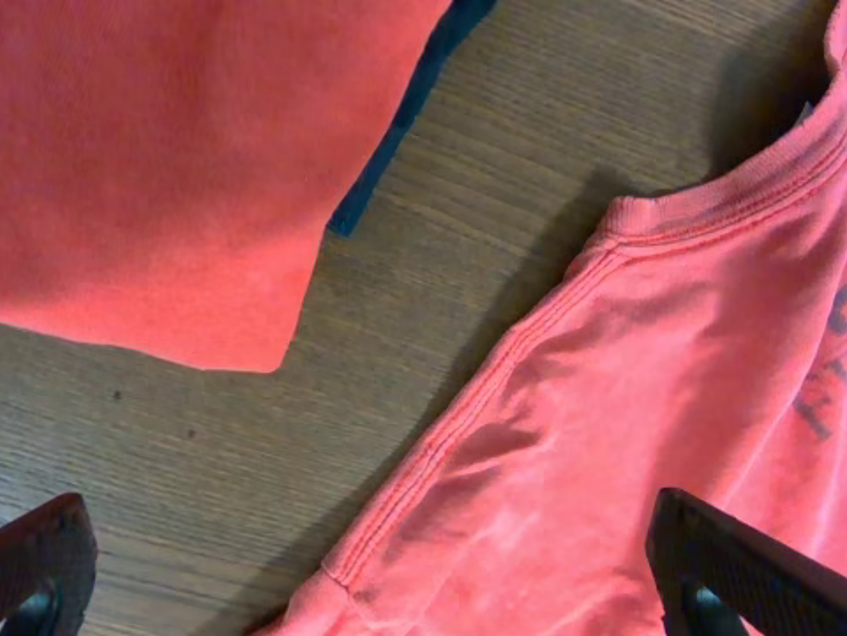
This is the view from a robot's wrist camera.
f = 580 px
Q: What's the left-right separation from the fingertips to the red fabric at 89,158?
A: Left 6.2 cm
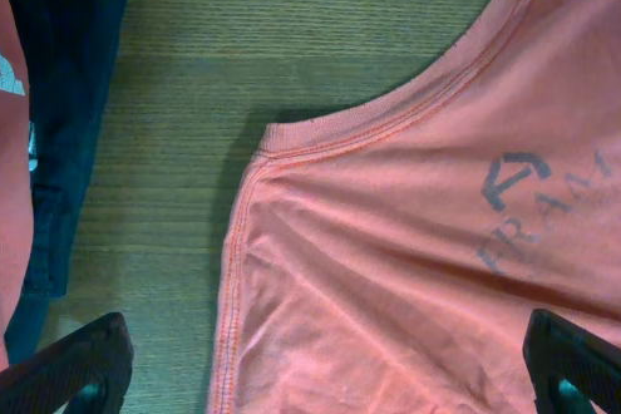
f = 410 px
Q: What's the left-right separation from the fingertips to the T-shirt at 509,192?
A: Right 10.3 cm
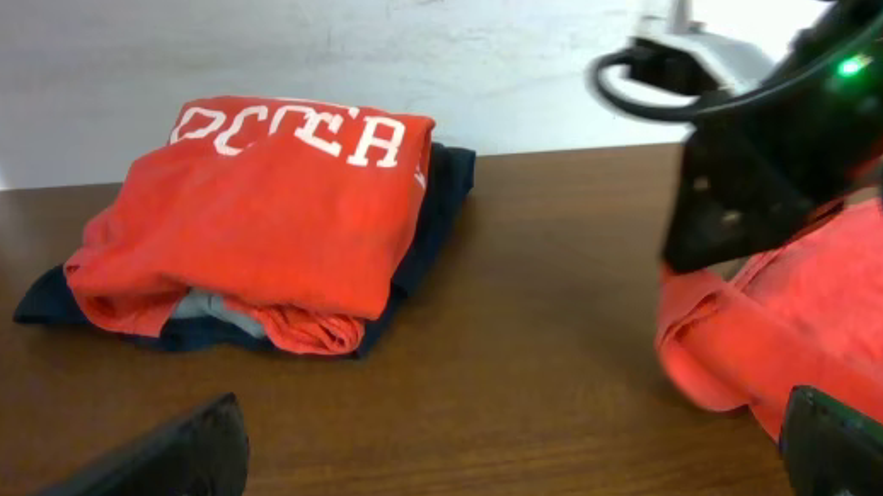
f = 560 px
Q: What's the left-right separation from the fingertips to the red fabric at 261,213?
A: Left 16.0 cm
